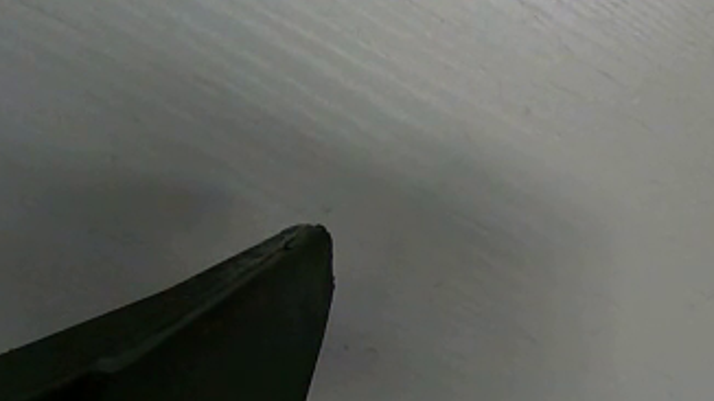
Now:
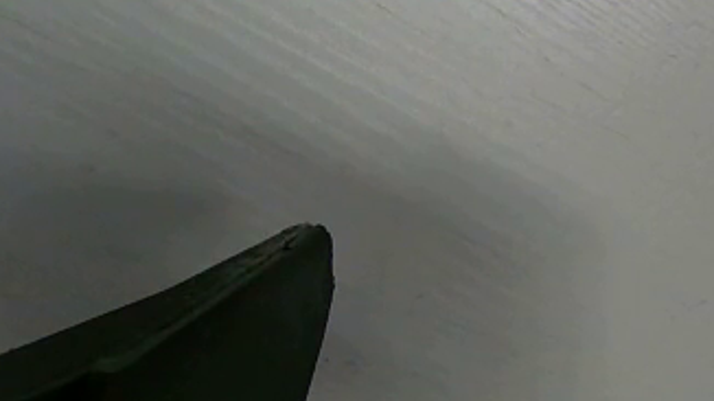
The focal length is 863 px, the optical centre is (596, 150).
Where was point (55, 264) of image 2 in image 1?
[80, 250]
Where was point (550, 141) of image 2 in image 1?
[569, 129]
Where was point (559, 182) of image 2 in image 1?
[578, 171]
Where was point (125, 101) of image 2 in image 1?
[148, 89]
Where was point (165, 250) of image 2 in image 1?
[187, 237]
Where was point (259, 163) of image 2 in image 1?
[280, 150]
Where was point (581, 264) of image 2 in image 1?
[600, 252]
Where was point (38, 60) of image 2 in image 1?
[62, 47]
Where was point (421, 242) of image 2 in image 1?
[440, 229]
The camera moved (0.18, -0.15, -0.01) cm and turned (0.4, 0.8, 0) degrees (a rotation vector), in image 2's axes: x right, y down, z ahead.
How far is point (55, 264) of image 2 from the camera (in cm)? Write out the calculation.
In image 1: (80, 250)
Lens distortion: too large to triangulate
Depth ≈ 20.0 cm
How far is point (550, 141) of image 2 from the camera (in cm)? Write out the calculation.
In image 1: (569, 129)
Lens distortion: small
Without the rotation = (569, 129) rotated by (-0.4, -0.8, 0) degrees = (557, 135)
Disparity in x = 557 − 550 = 7 px, too small to triangulate
Depth ≈ 23.8 cm
